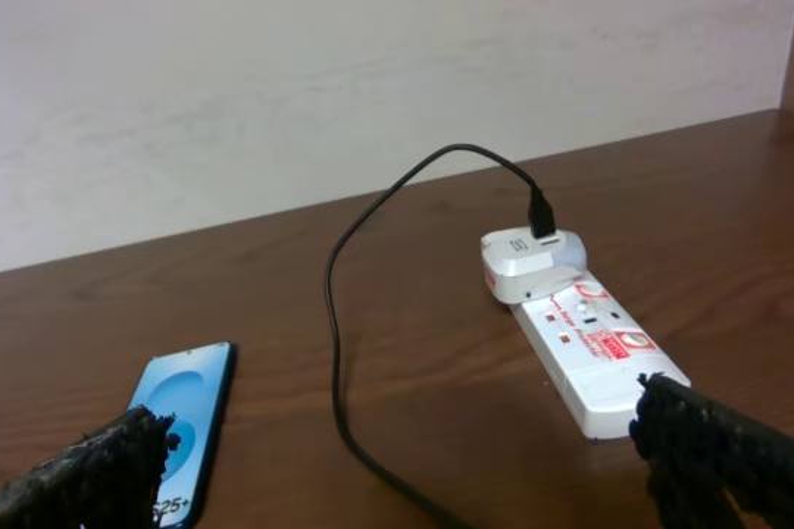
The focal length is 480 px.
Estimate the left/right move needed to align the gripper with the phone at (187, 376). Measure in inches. left by 5.8in
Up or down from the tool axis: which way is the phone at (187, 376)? down
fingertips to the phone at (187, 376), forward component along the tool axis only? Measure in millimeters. 216mm
